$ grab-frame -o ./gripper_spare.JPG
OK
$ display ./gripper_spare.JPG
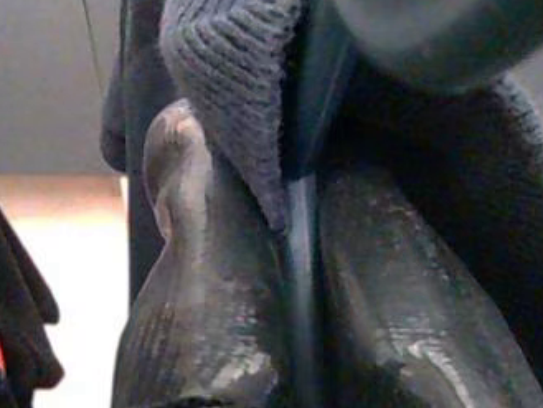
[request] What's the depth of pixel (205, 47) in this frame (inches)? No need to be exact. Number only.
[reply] 3
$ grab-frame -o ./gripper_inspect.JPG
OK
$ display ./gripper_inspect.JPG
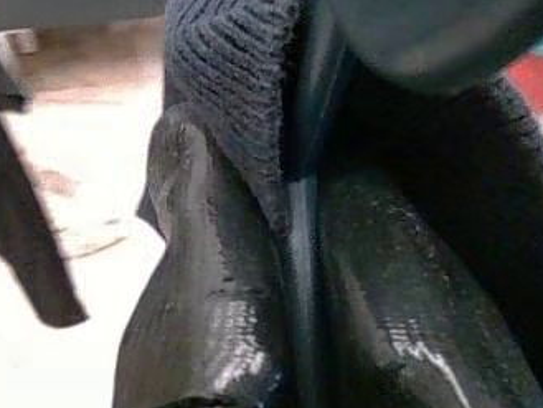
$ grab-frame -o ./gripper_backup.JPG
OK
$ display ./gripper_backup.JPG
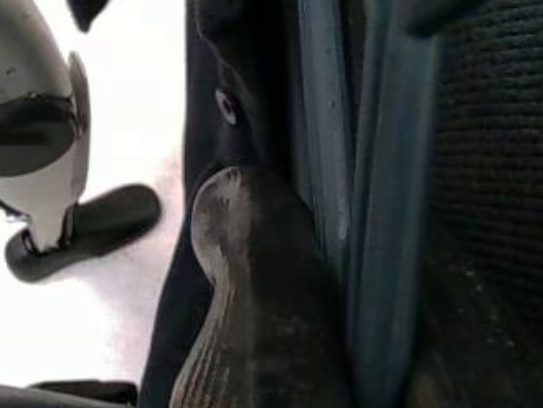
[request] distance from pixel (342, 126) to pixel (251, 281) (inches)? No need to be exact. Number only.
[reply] 1
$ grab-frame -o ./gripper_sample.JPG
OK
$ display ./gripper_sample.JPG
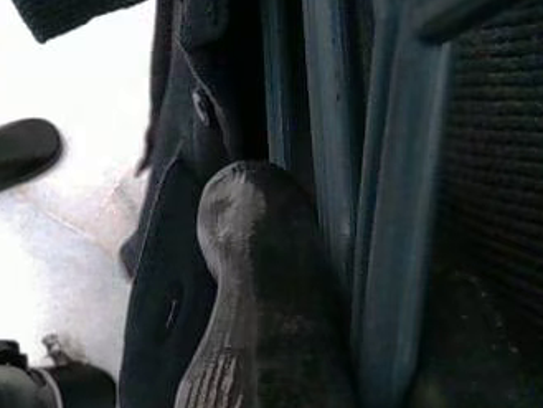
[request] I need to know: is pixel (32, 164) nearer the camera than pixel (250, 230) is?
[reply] No.
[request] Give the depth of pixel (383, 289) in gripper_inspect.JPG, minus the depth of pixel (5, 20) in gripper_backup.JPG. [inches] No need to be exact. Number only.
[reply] -11
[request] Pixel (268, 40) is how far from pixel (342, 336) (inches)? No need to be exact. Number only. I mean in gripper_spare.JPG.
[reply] 1
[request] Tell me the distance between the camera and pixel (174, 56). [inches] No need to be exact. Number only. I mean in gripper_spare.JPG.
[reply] 3
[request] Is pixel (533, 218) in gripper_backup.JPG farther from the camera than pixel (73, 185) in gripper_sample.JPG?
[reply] No.
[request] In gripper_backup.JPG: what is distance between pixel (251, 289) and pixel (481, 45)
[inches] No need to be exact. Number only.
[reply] 2
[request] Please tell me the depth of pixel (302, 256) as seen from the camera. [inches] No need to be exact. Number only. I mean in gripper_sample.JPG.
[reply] 3
